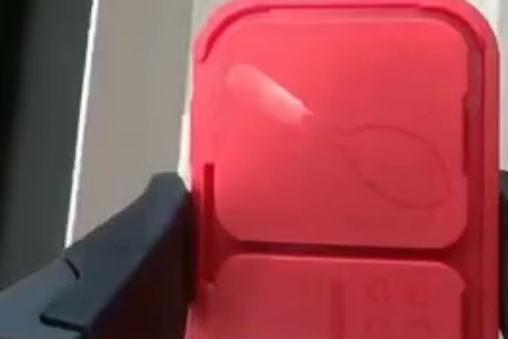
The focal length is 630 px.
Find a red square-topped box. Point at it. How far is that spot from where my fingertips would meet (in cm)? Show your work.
Where the fingertips would meet: pixel (335, 208), depth ≈ 11.0 cm
Red square-topped box: pixel (345, 129), depth ≈ 8.7 cm
Ahead = object depth − fingertip depth = 8.7 − 11.0 = -2.3 cm
Right of the fingertips ≈ -0.1 cm
Down from the fingertips ≈ -1.5 cm
Distance = √(ahead² + right² + down²) = √((-2.3)² + (-0.1)² + (-1.5)²) = 2.7 cm
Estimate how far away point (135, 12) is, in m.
0.21
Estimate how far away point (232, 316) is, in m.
0.09
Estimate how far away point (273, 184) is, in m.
0.09
